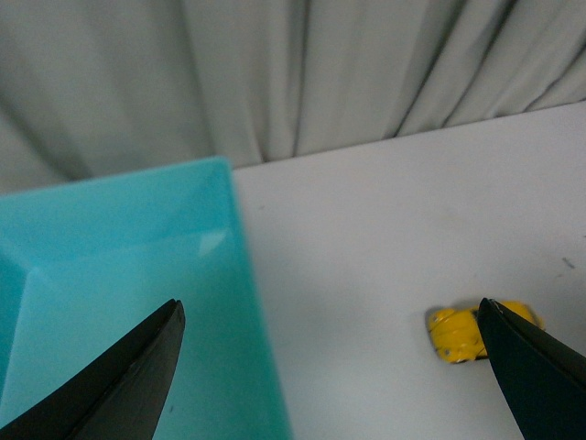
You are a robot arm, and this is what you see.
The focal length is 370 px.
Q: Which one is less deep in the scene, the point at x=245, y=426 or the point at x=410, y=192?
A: the point at x=245, y=426
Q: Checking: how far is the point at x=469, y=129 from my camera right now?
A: approximately 0.534 m
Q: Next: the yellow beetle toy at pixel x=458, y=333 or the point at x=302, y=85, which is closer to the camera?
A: the yellow beetle toy at pixel x=458, y=333
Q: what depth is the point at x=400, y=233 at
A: approximately 0.427 m
